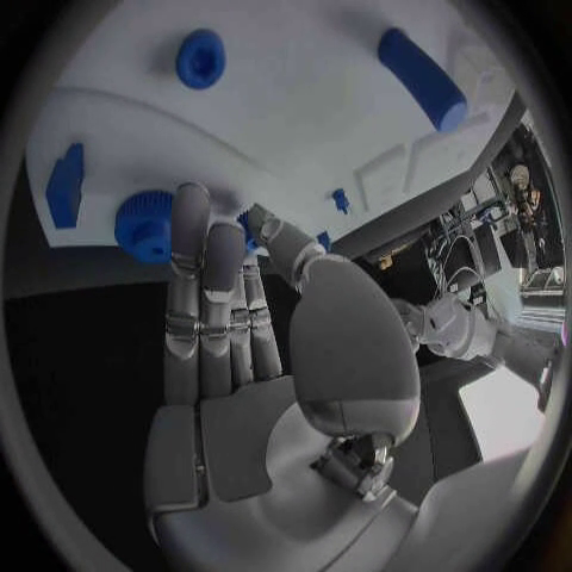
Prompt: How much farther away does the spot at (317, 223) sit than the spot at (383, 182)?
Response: 6.7 centimeters

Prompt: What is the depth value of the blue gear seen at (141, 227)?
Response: 7.7 centimeters

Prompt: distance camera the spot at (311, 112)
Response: 6.8 centimeters

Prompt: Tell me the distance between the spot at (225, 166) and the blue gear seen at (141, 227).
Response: 6.3 centimeters

